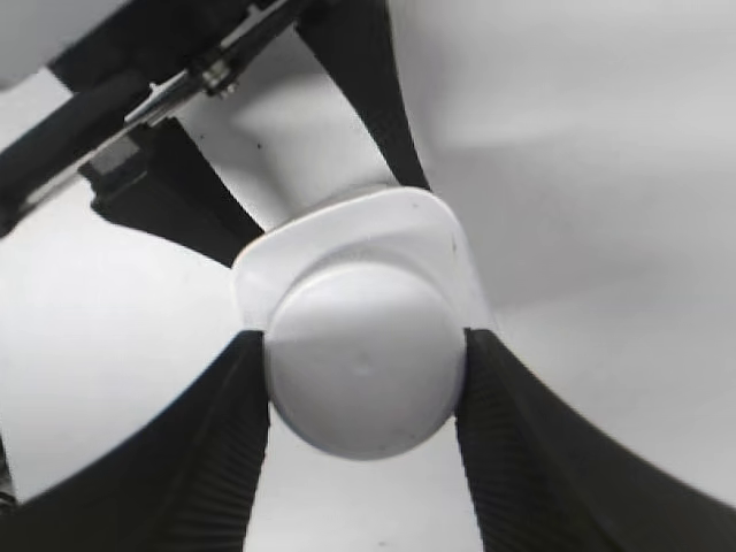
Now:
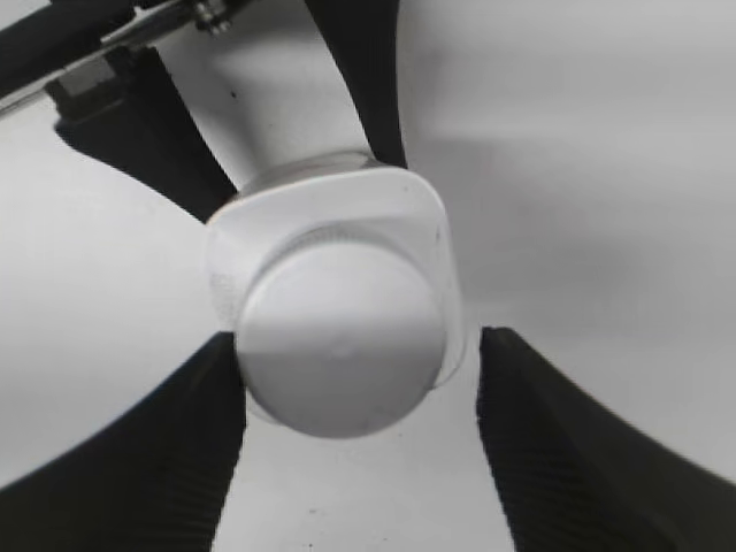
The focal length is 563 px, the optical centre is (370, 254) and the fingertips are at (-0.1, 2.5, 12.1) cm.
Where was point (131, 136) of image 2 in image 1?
[159, 203]
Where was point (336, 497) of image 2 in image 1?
[401, 528]
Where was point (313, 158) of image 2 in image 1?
[338, 194]
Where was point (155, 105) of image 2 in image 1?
[180, 171]
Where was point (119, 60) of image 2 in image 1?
[141, 135]
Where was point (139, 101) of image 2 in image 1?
[161, 170]
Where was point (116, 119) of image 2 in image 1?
[143, 188]
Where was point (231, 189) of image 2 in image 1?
[260, 234]
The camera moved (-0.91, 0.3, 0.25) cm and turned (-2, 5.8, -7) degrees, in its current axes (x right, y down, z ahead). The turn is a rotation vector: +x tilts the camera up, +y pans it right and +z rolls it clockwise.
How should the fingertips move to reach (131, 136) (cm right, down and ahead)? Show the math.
Same point in image 1: (159, 203)
Lens distortion: small
With the camera's turn undone = (159, 203) rotated by (2, -5.8, 7) degrees = (100, 150)
Parallax in x = 100 − 131 = -31 px
Pixels from centre = 100 − 370 = -270 px
Depth = (focal length × move right − pixels from centre × move ahead) ÷ parallax = (563 × (-0.91) − (-270) × 0.25) ÷ (-31) = (-512.33 − (-67.5)) ÷ (-31) = -444.83 ÷ (-31) = 14.3 cm
Right of the camera = (x − centre x) × depth ÷ focal length = (131 − 370) × 14.3 ÷ 563 = -6.1 cm
Down from the camera = (y − centre y) × depth ÷ focal length = (136 − 254) × 14.3 ÷ 563 = -3.0 cm
From the fingertips = (right, down, depth) − fingertips = (-6.1, -3.0, 14.3) − (-0.1, 2.5, 12.1) = (-6.0, -5.5, 2.2) cm
Would closing now pinch that exact spot? no
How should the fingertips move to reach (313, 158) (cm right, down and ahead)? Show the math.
Same point in image 1: (338, 194)
Lens distortion: small
With the camera's turn undone = (338, 194) rotated by (2, -5.8, 7) degrees = (289, 166)
Parallax in x = 289 − 313 = -24 px
Pixels from centre = 289 − 370 = -81 px
Depth = (focal length × move right − pixels from centre × move ahead) ÷ parallax = (563 × (-0.91) − (-81) × 0.25) ÷ (-24) = (-512.33 − (-20.25)) ÷ (-24) = -492.08 ÷ (-24) = 20.5 cm
Right of the camera = (x − centre x) × depth ÷ focal length = (313 − 370) × 20.5 ÷ 563 = -2.1 cm
Down from the camera = (y − centre y) × depth ÷ focal length = (158 − 254) × 20.5 ÷ 563 = -3.5 cm
From the fingertips = (right, down, depth) − fingertips = (-2.1, -3.5, 20.5) − (-0.1, 2.5, 12.1) = (-2.0, -6.0, 8.4) cm
Would closing now pinch that exact spot? no
